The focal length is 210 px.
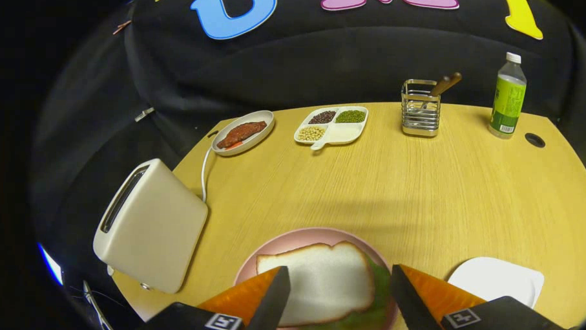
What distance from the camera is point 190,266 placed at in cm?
31.1

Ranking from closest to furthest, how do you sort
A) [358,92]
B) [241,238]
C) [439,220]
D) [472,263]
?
[472,263] → [439,220] → [241,238] → [358,92]

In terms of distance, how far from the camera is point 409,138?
0.365m

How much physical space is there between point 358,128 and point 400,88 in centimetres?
23.5

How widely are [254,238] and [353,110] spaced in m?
0.388

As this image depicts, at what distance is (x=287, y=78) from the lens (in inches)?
24.27

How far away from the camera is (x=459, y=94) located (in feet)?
1.409

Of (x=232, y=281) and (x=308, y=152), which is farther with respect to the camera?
(x=308, y=152)

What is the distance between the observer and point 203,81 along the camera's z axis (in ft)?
2.401

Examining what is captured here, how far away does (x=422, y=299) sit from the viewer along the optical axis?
0.074 metres

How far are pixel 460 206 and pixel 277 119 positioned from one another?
1.798 ft

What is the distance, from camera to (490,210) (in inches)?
7.42

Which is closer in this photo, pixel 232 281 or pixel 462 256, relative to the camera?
pixel 462 256

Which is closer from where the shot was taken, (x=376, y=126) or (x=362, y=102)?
(x=376, y=126)

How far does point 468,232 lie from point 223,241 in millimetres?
374

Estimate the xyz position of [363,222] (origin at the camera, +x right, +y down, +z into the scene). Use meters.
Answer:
(0.093, 0.089, 0.264)

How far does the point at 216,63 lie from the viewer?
0.651 metres

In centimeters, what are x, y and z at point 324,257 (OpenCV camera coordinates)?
(3.1, 11.8, 21.6)

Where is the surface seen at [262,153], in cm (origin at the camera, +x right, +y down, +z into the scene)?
(-7.3, -3.1, 50.1)

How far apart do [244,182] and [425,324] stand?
418mm

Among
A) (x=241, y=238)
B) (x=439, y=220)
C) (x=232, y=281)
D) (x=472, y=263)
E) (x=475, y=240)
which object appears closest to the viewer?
(x=472, y=263)

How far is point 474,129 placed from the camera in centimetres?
31.7

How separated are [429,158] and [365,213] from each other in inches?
6.40
